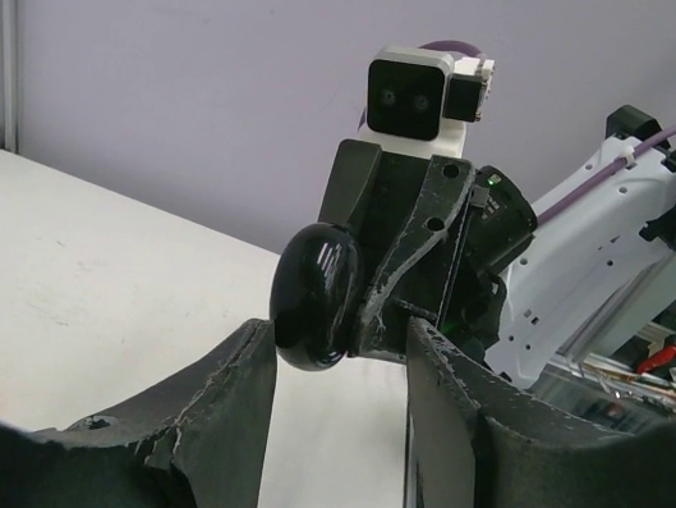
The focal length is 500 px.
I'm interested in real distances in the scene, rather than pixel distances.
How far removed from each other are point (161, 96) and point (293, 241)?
0.690m

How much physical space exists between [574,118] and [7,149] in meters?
0.875

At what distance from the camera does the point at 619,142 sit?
394 mm

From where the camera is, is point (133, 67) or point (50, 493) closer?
point (50, 493)

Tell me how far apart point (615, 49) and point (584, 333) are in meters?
0.442

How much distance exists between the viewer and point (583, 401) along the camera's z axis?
0.852 metres

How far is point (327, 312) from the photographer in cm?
15.1

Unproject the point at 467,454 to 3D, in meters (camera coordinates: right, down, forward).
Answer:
(0.019, 0.029, 0.071)

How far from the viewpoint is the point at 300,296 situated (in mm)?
149

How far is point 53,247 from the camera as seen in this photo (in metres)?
0.645

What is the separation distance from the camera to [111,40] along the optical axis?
72.9 centimetres

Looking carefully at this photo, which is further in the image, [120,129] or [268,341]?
[120,129]

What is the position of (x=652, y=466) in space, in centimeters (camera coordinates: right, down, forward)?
(2.2, 1.5, 3.4)

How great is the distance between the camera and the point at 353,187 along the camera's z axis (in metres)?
0.241

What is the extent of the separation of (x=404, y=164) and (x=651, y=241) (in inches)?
11.46

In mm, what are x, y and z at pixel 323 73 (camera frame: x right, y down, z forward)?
(-20, -252, 710)

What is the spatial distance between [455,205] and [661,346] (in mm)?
834

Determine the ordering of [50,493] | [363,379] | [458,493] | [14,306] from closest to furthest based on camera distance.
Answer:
[50,493]
[458,493]
[14,306]
[363,379]

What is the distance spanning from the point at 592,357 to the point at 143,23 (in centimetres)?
90.6

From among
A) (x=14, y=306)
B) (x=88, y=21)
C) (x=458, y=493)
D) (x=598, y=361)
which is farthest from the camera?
(x=598, y=361)

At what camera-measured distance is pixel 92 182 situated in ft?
2.765

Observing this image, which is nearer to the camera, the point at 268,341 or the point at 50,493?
the point at 50,493

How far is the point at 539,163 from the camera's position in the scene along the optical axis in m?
0.720
